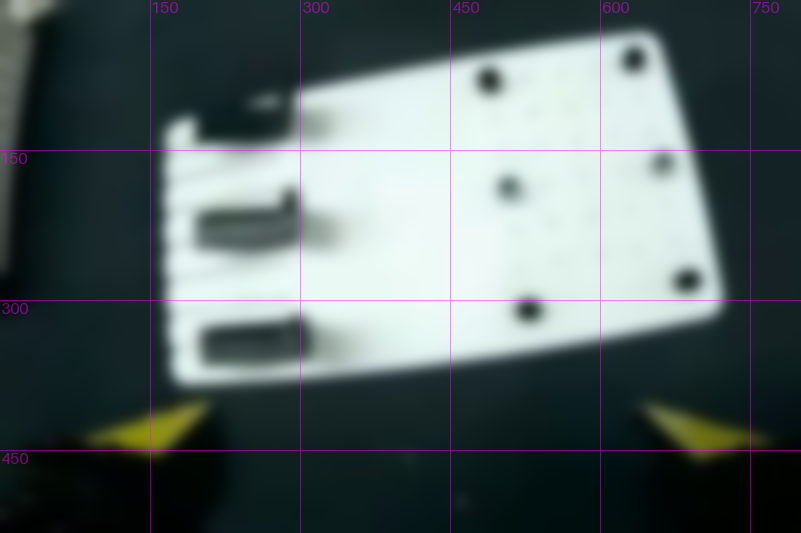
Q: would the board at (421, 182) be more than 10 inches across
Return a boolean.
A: False
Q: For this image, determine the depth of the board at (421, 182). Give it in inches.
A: 11.2 inches
